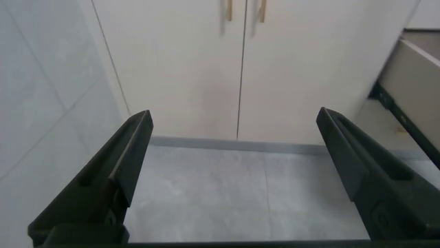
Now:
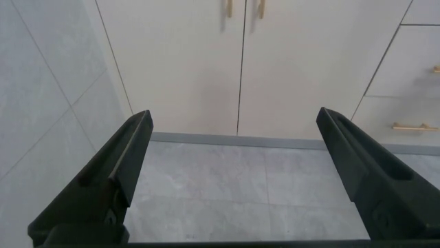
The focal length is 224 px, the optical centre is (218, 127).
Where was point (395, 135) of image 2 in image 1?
[398, 140]
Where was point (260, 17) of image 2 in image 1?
[261, 21]
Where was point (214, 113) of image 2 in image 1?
[213, 117]
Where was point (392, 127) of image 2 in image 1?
[396, 133]
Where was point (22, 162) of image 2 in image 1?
[15, 169]
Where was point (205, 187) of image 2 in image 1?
[204, 192]
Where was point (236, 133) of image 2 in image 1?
[236, 138]
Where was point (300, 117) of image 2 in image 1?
[301, 121]
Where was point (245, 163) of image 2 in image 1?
[245, 168]
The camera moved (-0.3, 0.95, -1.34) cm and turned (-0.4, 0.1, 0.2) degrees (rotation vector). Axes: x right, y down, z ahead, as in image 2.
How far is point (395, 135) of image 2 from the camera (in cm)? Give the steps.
Match in image 1: (398, 140)
Lens distortion: small
Corrected for the turn = (398, 140) rotated by (0.4, -0.1, -0.2) degrees = (397, 138)
Shift in y = 138 - 135 = 3 px, too small to triangulate
Depth ~ 83.7 cm
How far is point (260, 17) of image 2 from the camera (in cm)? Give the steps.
Match in image 1: (261, 21)
Lens distortion: small
Corrected for the turn = (261, 21) rotated by (0.4, -0.1, -0.2) degrees = (260, 19)
Shift in y = 19 - 17 = 2 px, too small to triangulate
Depth ~ 56.5 cm
